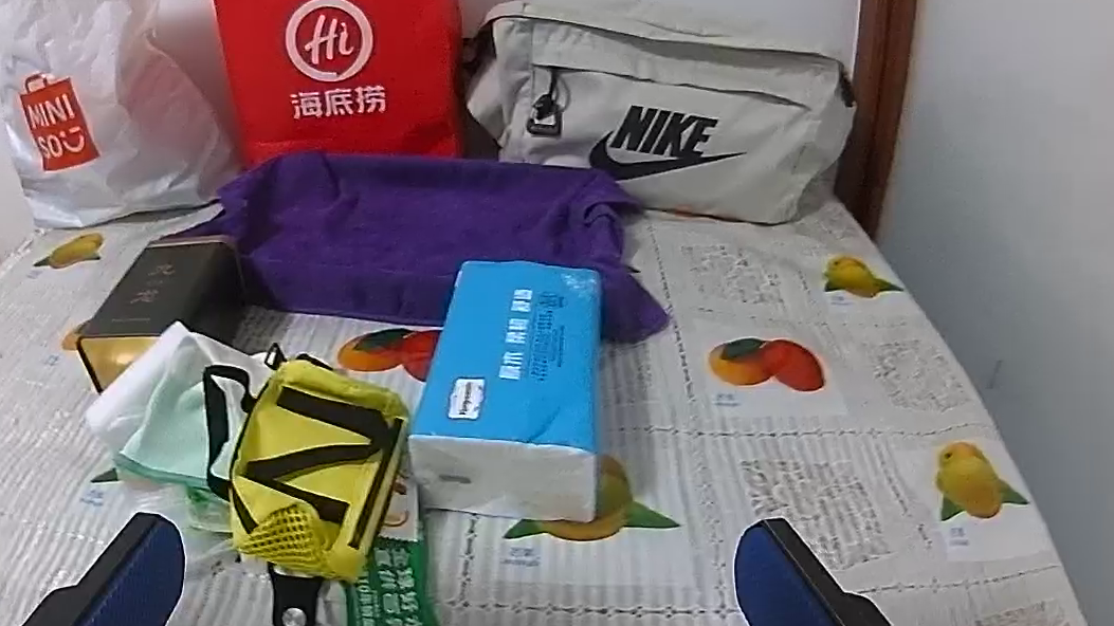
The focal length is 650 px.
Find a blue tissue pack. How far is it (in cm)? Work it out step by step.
Location: (515, 374)
Edge pixels: (423, 387), (599, 391)
Apparent span = √((599 − 423)² + (391 − 387)²) = 176 px
Physical span ≈ 8.8 cm
Depth = focal length × physical span ÷ apparent span = 650 × 8.8 ÷ 176 = 32.5 cm
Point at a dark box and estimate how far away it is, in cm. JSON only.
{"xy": [154, 304], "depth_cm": 38.6}
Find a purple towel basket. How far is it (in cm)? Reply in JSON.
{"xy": [427, 233], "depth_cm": 56.2}
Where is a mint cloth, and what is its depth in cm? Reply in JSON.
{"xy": [159, 425], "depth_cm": 31.3}
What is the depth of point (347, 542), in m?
0.27
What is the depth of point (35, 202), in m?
0.63
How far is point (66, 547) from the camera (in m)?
0.31
